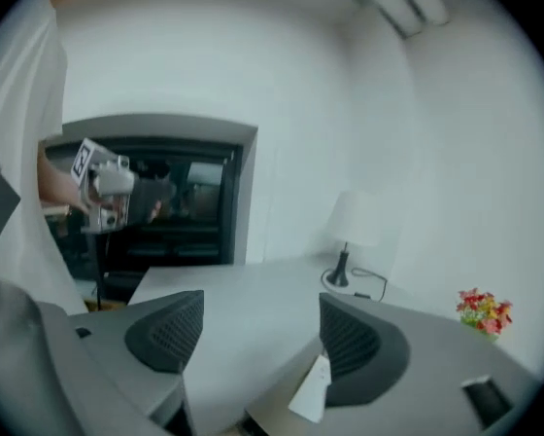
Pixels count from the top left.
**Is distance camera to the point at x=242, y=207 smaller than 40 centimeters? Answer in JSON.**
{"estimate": false}

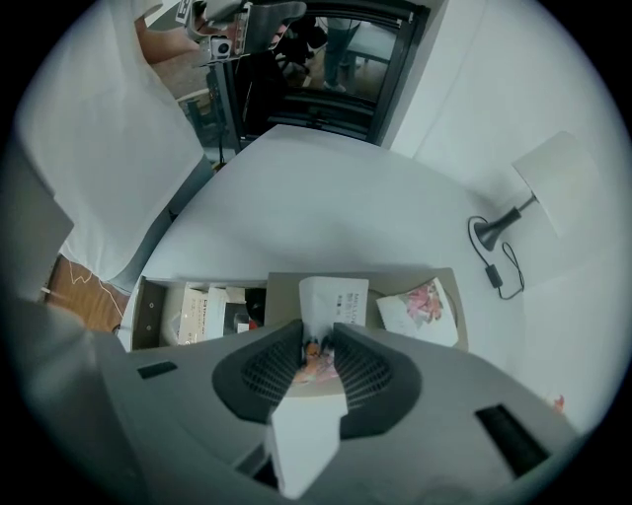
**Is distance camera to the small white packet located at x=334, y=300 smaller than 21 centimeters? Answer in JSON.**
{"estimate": true}

